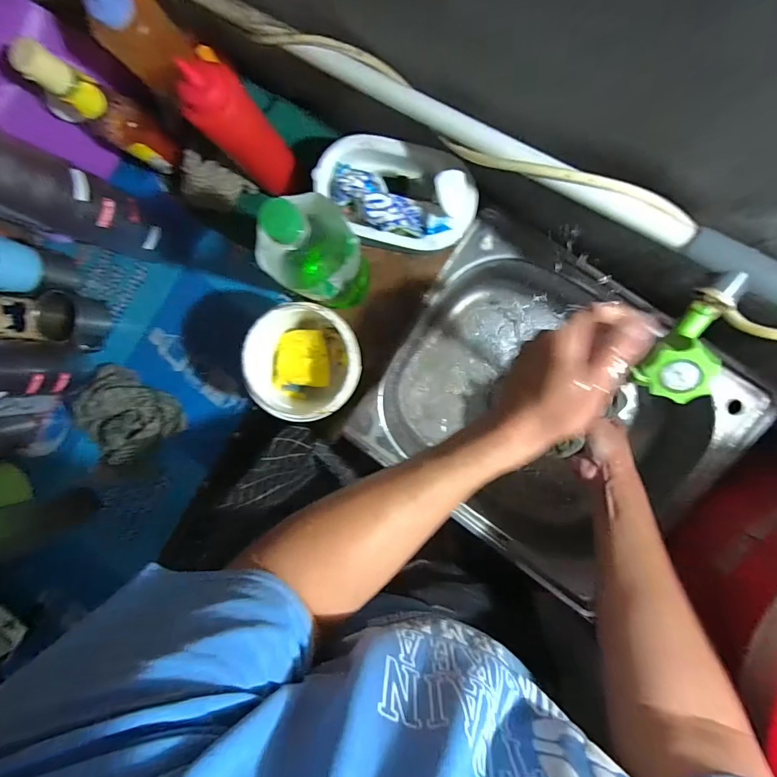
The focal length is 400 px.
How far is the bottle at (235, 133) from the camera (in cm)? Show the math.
Edges: (183, 59), (282, 195)
Actual size ≈ 19.7 cm
Size in the image = sqrt((282 - 183)^2 + (195 - 59)^2) = 168 px
Distance = focal length * actual size / size in the image = 400 * 19.7 / 168 = 46.9 cm
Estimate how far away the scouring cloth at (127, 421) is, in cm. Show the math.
Edges: (95, 368), (151, 449)
Actual size ≈ 15.3 cm
Size in the image = sqrt((151 - 95)^2 + (449 - 368)^2) = 98 px
Distance = focal length * actual size / size in the image = 400 * 15.3 / 98 = 62.4 cm
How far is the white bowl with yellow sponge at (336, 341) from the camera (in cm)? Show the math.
Edges: (240, 362), (361, 362)
Actual size ≈ 15.0 cm
Size in the image = 361 - 240 = 121 px
Distance = focal length * actual size / size in the image = 400 * 15.0 / 121 = 49.6 cm
